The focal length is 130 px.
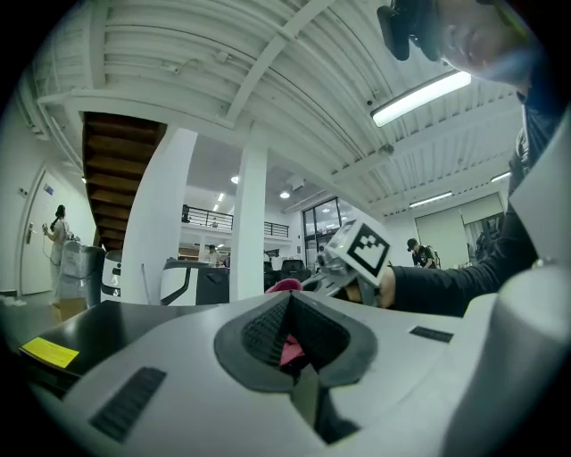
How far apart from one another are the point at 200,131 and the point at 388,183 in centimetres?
359.4

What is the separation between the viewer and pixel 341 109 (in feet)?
4.02

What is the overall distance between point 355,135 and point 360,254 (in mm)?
2075

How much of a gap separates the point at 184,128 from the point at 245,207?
119.4 centimetres

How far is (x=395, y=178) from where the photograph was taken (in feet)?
7.89

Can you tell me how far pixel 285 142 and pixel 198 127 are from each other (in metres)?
1.09

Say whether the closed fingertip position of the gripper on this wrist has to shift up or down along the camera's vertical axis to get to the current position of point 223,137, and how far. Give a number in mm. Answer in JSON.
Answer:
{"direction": "up", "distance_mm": 1038}

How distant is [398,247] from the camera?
4.06 m

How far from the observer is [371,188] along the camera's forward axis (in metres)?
2.90

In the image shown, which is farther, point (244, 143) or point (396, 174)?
point (396, 174)

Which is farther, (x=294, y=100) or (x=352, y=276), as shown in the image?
(x=294, y=100)

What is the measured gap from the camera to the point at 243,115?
1312 mm

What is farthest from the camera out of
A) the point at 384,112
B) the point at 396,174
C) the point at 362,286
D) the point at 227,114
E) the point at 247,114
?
the point at 396,174

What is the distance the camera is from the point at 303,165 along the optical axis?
1.89 meters

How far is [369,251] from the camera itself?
15.6 cm

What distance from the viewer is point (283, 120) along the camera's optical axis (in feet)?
4.61

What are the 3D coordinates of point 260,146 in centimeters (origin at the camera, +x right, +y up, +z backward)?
(-31.9, 86.2, -137.8)

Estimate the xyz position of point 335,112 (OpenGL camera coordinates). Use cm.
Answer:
(55.8, 131.4, -126.8)

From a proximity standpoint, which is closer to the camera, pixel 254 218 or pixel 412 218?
pixel 254 218

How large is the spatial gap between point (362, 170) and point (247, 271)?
2.25 meters

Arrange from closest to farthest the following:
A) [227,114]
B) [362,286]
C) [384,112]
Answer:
1. [362,286]
2. [384,112]
3. [227,114]

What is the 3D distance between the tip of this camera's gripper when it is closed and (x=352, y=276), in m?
0.09

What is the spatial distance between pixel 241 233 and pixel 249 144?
99.9cm

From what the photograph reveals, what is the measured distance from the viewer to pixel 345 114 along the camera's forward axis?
1.29 m

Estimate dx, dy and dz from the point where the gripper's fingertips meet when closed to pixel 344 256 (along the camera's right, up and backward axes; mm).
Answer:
(60, 13, -43)

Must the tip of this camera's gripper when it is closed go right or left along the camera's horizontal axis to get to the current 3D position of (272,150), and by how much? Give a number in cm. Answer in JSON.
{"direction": "left", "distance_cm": 20.7}

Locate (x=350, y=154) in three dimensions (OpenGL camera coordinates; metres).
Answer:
(1.000, 1.113, -1.936)
